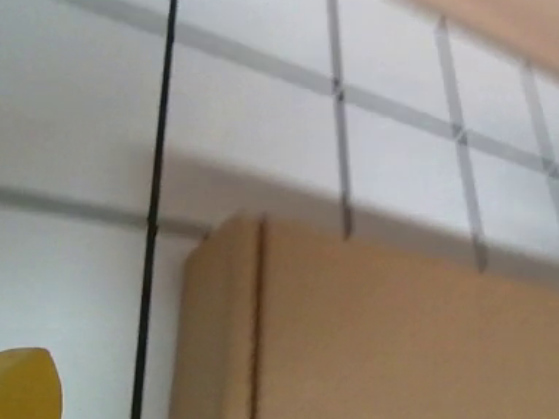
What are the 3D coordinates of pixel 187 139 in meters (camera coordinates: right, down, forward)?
(-0.040, -0.031, 0.260)

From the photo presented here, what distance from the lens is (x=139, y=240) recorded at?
0.232 m

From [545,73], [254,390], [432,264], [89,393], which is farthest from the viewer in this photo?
[545,73]

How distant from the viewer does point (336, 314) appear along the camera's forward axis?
0.205 metres

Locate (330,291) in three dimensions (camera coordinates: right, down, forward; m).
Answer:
(0.018, 0.029, 0.207)

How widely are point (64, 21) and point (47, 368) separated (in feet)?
0.629

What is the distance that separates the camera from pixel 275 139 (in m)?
0.286

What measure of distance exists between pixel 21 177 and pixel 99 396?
3.24 inches

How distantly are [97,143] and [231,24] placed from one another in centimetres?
10.4

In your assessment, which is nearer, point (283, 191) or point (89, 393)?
point (89, 393)

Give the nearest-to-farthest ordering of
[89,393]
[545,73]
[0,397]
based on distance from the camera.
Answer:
[0,397] → [89,393] → [545,73]

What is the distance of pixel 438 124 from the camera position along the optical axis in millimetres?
362

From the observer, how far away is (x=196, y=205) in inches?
9.87

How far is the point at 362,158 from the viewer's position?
31.3 centimetres

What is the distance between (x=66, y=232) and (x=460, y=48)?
0.311 metres

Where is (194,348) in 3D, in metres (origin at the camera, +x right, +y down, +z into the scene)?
(-0.029, 0.048, 0.208)

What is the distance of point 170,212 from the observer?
9.58 inches

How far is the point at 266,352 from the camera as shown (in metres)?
0.186

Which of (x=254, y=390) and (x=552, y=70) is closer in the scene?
(x=254, y=390)

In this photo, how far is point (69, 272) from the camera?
21.5 centimetres

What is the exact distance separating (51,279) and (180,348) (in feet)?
0.168

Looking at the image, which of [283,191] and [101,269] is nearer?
[101,269]

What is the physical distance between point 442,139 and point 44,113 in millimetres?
234
